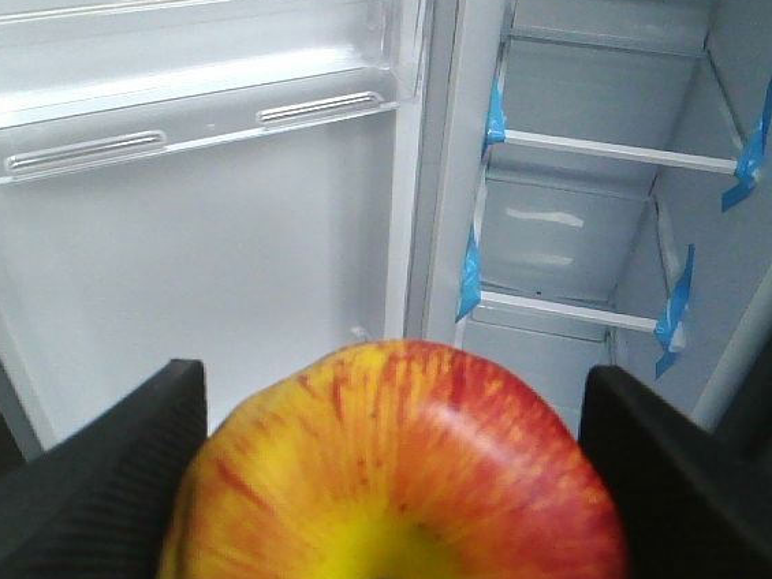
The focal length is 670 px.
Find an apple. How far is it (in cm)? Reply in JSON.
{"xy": [402, 466], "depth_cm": 9.1}
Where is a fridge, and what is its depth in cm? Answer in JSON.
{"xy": [231, 165], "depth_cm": 47.9}
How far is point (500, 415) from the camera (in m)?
0.10
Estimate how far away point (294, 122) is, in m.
0.39
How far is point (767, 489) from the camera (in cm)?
7.9
